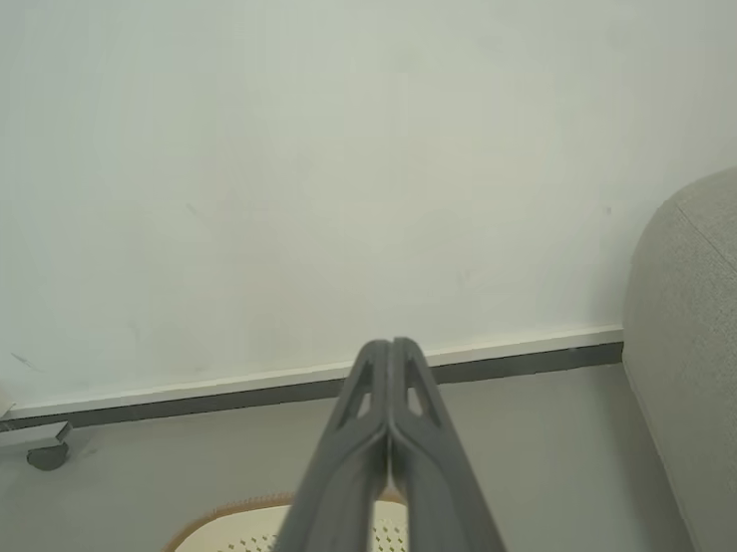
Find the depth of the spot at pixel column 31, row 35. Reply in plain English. The camera sees the spot at pixel column 31, row 35 at a depth of 62.5 centimetres.
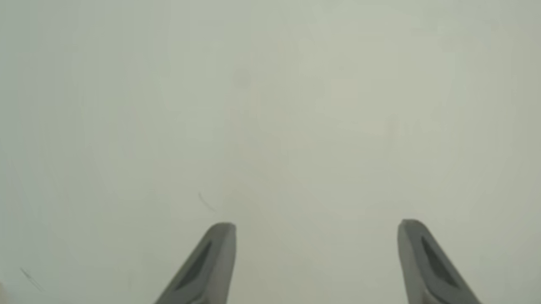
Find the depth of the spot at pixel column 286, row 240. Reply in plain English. The camera sees the spot at pixel column 286, row 240 at a depth of 65.7 centimetres.
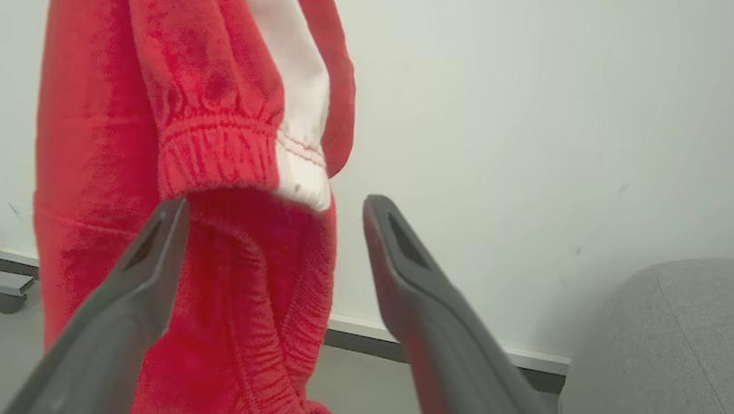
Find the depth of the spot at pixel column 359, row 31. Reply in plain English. The camera sees the spot at pixel column 359, row 31 at a depth of 52.6 centimetres.
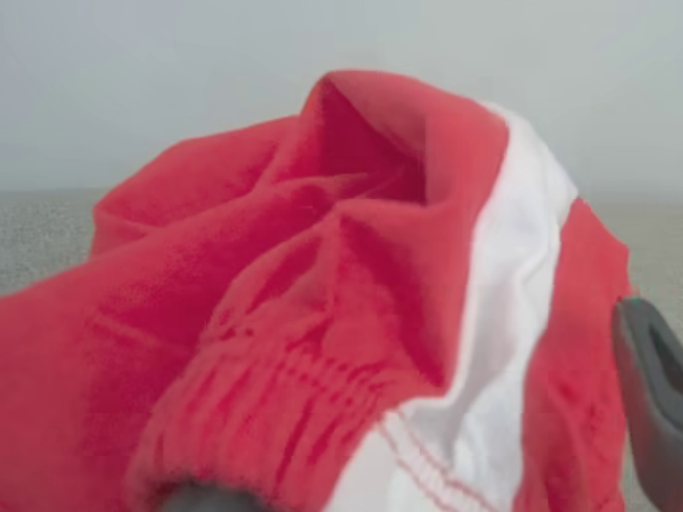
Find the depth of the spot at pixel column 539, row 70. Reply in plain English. The camera sees the spot at pixel column 539, row 70 at a depth of 51.4 centimetres.
